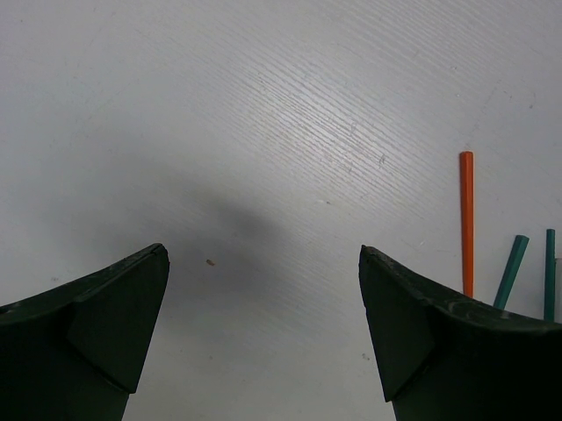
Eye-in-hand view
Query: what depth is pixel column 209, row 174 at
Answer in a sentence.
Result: The camera is separated from pixel column 209, row 174 by 26 cm.
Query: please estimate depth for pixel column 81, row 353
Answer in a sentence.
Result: The z-distance from the camera to pixel column 81, row 353 is 8 cm.
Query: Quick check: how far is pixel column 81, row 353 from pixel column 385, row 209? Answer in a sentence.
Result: A string stretched from pixel column 81, row 353 to pixel column 385, row 209 would measure 23 cm.
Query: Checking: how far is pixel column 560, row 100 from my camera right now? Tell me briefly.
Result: Pixel column 560, row 100 is at a depth of 26 cm.
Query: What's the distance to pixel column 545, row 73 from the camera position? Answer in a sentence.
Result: From the look of it, pixel column 545, row 73 is 25 cm from the camera.
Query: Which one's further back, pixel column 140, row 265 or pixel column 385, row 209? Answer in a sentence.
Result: Out of pixel column 140, row 265 and pixel column 385, row 209, the one further from the camera is pixel column 385, row 209.
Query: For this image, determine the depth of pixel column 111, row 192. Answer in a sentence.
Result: The range from the camera to pixel column 111, row 192 is 26 cm.
